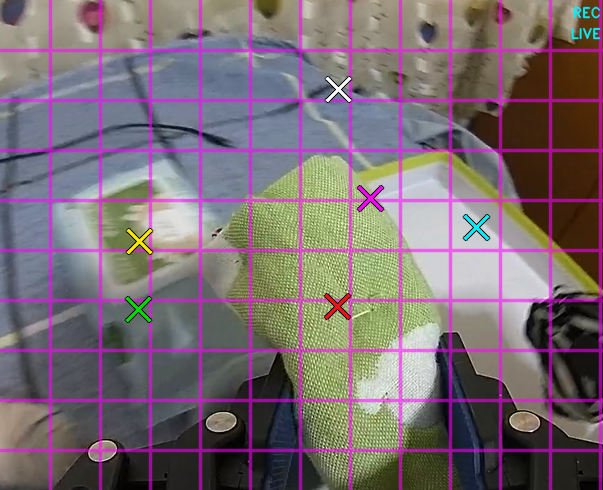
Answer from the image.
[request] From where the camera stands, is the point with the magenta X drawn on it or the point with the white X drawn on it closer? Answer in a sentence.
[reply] The point with the magenta X drawn on it.
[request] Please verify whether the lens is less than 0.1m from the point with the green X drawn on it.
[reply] No.
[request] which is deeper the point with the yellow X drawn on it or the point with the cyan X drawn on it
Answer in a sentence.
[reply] The more distant is the point with the cyan X drawn on it.
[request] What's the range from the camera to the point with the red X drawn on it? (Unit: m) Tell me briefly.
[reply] 0.100m.
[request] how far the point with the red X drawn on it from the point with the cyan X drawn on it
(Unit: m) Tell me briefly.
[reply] Around 0.272m, point to point.
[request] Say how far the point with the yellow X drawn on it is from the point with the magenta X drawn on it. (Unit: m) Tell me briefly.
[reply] ~0.140m
